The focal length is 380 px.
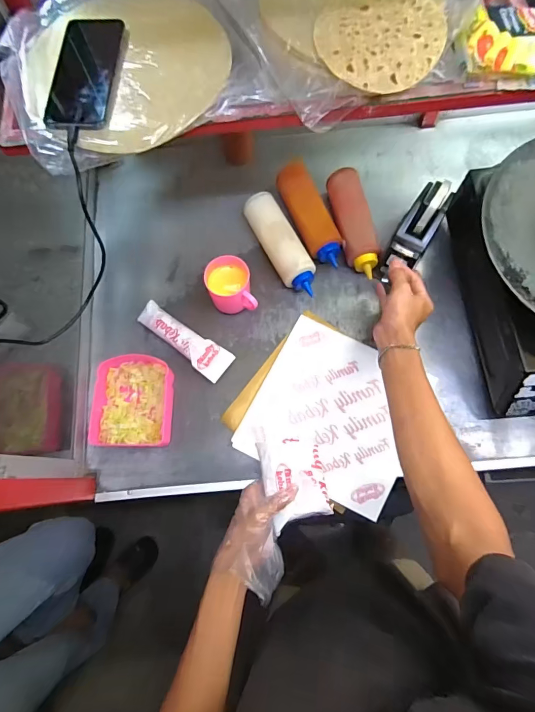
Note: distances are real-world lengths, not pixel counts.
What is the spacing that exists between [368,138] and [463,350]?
46.9cm

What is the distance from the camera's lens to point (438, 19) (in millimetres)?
460

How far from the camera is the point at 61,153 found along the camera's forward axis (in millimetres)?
468

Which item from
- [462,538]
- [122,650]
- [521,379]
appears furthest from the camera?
[122,650]

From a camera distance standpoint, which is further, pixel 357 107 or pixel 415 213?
pixel 415 213

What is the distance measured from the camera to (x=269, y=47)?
0.471 meters

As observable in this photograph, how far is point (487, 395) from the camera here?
620 millimetres

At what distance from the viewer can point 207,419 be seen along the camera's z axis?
24.77 inches

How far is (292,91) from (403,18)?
0.504ft

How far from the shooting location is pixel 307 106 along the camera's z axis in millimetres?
451

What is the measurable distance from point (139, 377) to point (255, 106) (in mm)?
425

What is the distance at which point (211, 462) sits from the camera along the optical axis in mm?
615

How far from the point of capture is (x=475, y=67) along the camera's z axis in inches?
17.69

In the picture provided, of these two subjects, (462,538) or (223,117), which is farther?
(223,117)

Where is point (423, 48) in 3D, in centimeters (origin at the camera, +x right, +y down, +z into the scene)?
(17.6, -34.7, 45.5)

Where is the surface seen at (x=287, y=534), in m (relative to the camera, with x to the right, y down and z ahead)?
(0.074, 0.667, 1.376)

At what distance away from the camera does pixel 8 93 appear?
0.481 meters

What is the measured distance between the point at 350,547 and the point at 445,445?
1.119 m

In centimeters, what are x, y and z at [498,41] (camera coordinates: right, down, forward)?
(26.4, -35.8, 46.3)

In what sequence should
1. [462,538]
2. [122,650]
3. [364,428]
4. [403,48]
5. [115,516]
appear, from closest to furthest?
[462,538] < [403,48] < [364,428] < [122,650] < [115,516]

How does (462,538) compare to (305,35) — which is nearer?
(462,538)

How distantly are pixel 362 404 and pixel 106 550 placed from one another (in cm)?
123.1

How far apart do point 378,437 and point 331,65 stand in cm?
49.9
